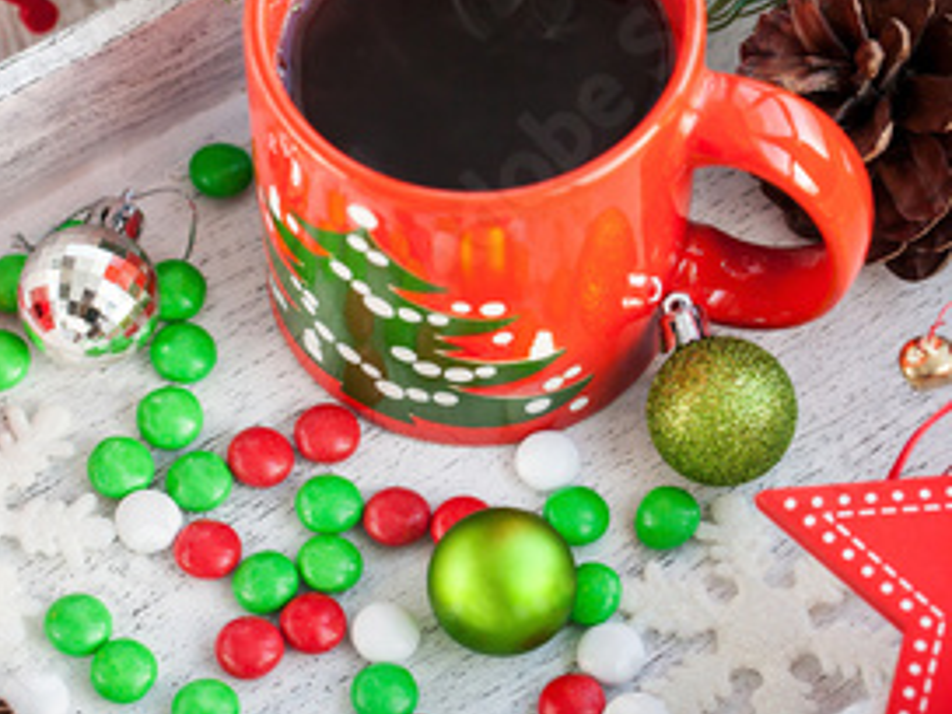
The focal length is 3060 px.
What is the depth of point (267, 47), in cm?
57.1
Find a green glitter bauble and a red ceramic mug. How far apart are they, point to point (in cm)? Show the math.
Green glitter bauble: pixel (722, 411), depth ~ 60.3 cm
Red ceramic mug: pixel (554, 239), depth ~ 56.1 cm
Difference across the image ~ 4.8 cm
Depth difference = 60.3 - 56.1 = 4.2 cm
Straight-line distance = sqrt(difference across the image**2 + depth difference**2) = sqrt(4.8**2 + 4.2**2) = 6.4 cm
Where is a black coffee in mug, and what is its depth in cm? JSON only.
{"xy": [477, 47], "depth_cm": 59.2}
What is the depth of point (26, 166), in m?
0.650
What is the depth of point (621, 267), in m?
0.583
